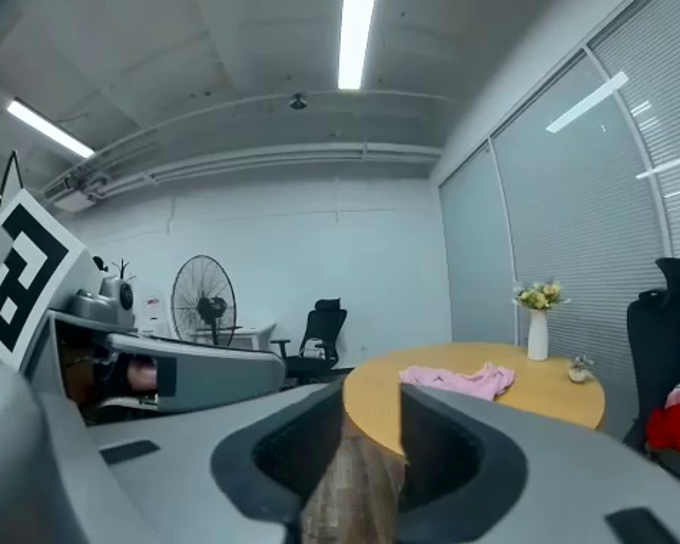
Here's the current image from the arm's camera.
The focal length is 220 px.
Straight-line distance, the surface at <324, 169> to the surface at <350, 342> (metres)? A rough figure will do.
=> 2.3 meters
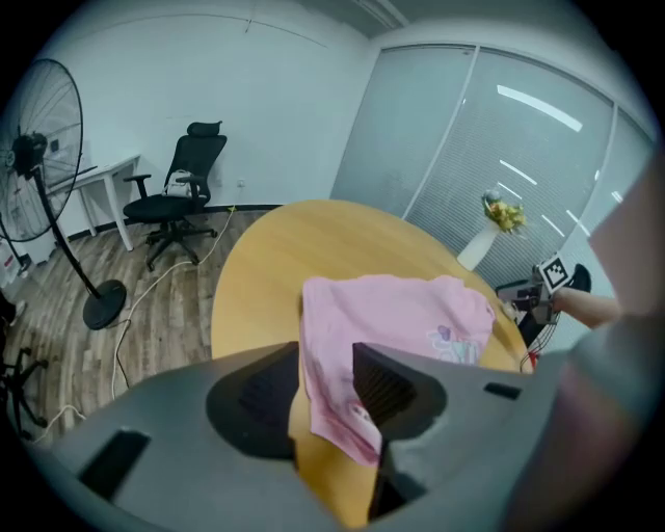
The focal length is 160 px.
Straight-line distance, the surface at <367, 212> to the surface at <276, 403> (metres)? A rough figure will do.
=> 0.7 meters
